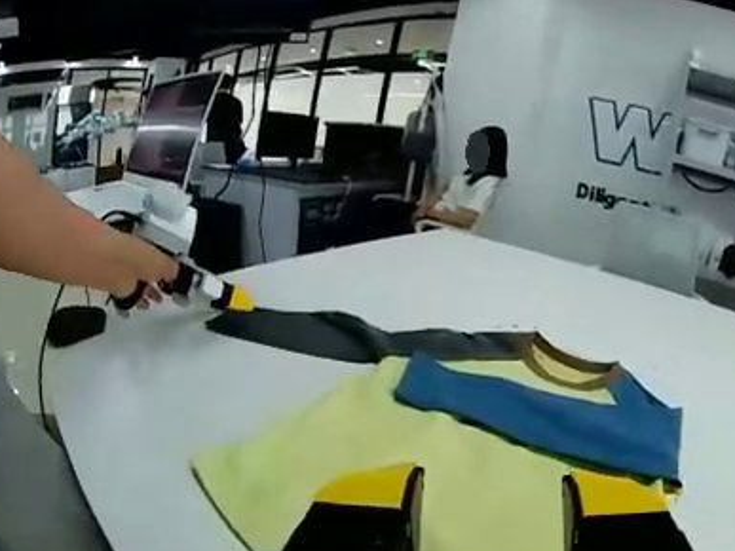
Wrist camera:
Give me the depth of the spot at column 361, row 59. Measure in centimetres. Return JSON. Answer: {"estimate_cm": 383.7}
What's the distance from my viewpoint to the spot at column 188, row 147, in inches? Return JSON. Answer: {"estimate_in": 26.0}
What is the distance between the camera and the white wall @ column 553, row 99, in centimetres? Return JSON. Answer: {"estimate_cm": 238.2}
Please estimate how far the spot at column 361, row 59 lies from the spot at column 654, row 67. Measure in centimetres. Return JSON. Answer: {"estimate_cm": 288.4}
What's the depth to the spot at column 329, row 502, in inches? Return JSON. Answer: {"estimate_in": 3.3}
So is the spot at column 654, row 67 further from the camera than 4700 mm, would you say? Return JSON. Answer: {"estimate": false}
